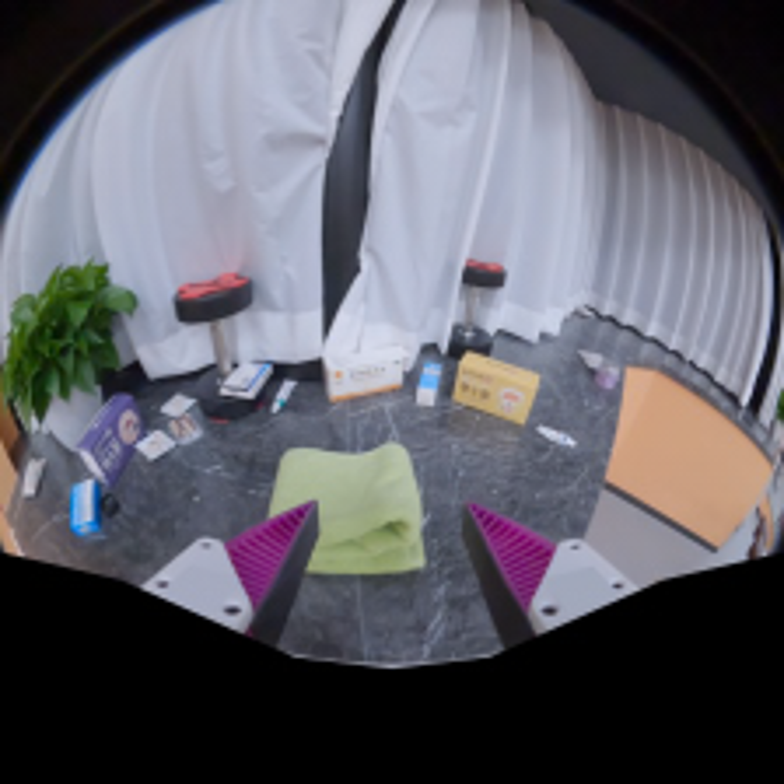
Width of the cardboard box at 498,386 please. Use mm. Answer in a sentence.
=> To fit around the cardboard box at 498,386, the fingers should spread 111 mm.
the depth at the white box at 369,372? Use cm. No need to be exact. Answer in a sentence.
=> In this image, the depth of the white box at 369,372 is roughly 64 cm.
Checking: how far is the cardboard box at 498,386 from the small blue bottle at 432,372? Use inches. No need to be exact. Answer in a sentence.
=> In the real scene, the cardboard box at 498,386 and the small blue bottle at 432,372 are separated by 6 in, point to point.
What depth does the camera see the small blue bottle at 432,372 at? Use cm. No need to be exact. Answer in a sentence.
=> The distance from the camera to the small blue bottle at 432,372 is 68 cm.
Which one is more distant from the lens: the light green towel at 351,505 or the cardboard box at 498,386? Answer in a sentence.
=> Between the light green towel at 351,505 and the cardboard box at 498,386, the one lying at greater depth is the cardboard box.
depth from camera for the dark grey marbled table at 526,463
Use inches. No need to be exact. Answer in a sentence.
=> The camera is separated from the dark grey marbled table at 526,463 by 20 in.
